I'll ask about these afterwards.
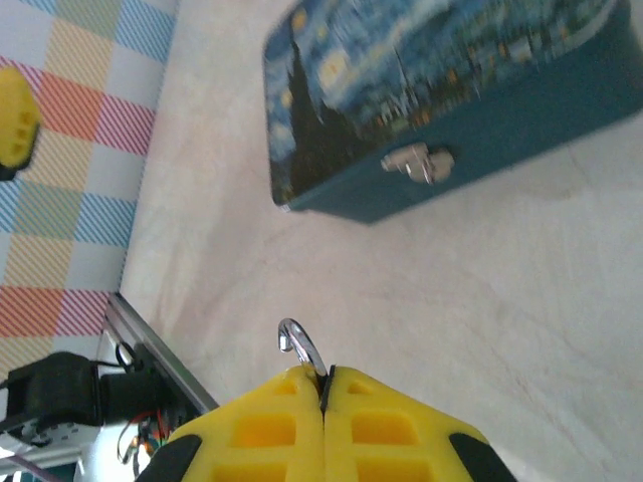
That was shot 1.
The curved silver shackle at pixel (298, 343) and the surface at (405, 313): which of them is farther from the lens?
The surface at (405, 313).
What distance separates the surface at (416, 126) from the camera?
6.4 inches.
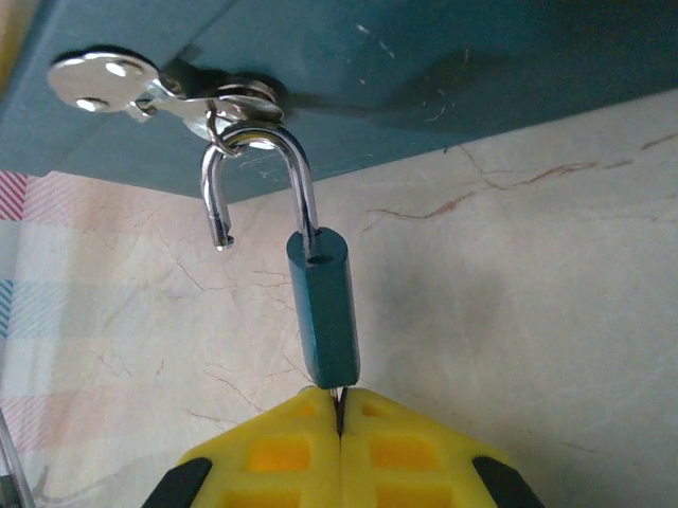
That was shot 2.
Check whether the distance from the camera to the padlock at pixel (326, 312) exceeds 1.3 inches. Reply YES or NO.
YES.
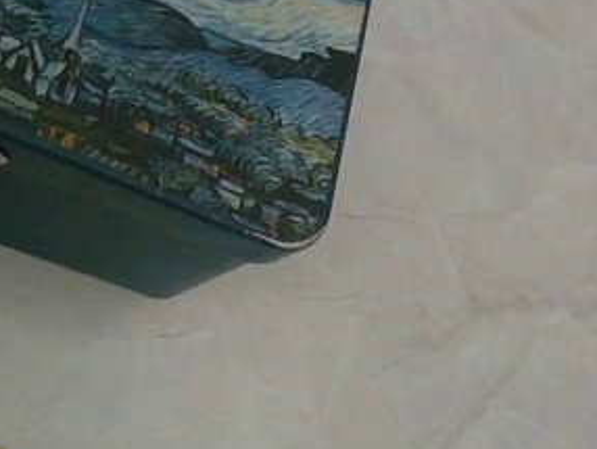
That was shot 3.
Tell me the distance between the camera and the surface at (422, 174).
13.5 inches.
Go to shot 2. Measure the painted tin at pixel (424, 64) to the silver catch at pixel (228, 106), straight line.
1.2 inches.
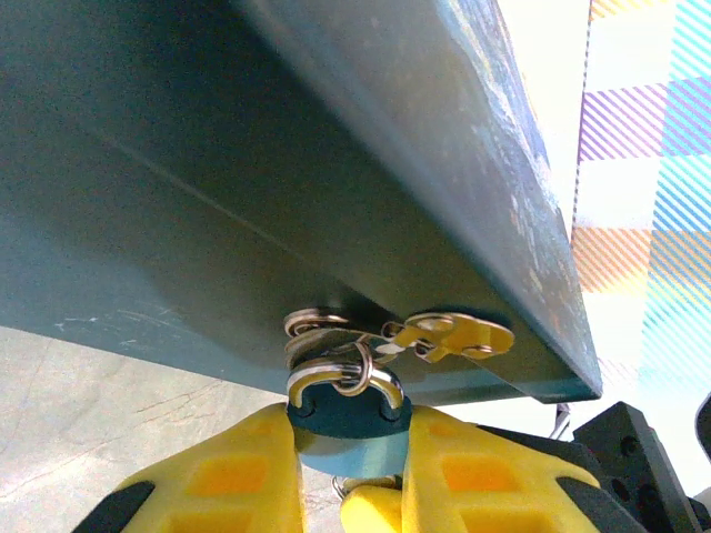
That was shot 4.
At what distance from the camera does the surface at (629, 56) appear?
21.0 inches.
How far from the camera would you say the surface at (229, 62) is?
1.3 inches.
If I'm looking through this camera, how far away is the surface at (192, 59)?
1.3 inches.
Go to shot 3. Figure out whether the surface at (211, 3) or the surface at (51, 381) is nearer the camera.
The surface at (211, 3).
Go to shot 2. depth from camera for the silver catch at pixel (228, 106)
2.7 inches.
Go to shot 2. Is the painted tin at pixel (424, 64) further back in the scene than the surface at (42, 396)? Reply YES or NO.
NO.
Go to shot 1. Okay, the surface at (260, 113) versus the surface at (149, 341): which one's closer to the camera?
The surface at (260, 113).
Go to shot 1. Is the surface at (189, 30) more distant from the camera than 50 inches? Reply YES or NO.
NO.
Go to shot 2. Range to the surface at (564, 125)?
3.0 inches.
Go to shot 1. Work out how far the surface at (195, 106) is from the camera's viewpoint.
21.4 inches.
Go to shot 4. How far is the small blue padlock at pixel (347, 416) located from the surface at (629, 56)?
25.0 inches.
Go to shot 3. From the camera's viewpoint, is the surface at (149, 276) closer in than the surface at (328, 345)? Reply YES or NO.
YES.
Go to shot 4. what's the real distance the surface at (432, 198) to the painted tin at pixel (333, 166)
0.5 inches.
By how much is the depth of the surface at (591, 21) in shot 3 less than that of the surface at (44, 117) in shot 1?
7.1 inches.
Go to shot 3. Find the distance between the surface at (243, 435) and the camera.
10.6 inches.
